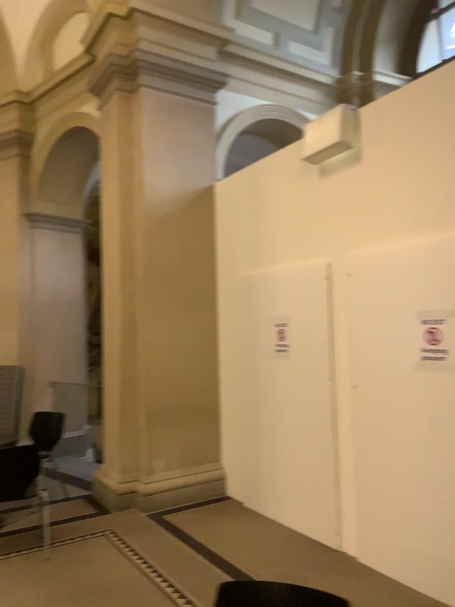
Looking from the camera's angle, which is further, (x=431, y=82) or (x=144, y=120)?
(x=144, y=120)

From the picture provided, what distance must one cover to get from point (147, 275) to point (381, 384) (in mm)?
2431

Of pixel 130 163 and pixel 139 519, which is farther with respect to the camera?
pixel 130 163

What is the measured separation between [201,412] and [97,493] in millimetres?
1187

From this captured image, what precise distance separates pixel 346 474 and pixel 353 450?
7.4 inches

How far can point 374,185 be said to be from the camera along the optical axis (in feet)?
11.2

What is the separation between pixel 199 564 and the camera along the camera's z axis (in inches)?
135

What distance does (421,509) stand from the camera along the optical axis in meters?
3.02

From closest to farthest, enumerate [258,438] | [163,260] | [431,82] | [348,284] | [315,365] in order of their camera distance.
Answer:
[431,82] → [348,284] → [315,365] → [258,438] → [163,260]

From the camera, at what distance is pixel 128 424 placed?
4.75 m

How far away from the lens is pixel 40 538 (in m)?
3.81

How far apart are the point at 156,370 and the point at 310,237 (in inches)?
76.0

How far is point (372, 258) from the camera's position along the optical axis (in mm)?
3408

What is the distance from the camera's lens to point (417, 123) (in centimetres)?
314

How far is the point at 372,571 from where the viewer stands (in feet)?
10.7

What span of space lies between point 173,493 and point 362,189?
315 centimetres

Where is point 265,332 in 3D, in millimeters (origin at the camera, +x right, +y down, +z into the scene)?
(322, 263, 4395)

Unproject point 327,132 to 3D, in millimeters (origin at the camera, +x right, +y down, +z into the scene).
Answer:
(704, -1206, 3604)

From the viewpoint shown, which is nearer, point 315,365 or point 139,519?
point 315,365

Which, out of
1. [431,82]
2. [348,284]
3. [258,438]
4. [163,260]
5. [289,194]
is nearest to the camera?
[431,82]

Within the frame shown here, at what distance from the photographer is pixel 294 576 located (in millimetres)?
3227

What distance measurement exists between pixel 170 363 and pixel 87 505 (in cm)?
144

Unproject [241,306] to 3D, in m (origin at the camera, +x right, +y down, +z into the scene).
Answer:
(0.12, 0.04, 4.70)
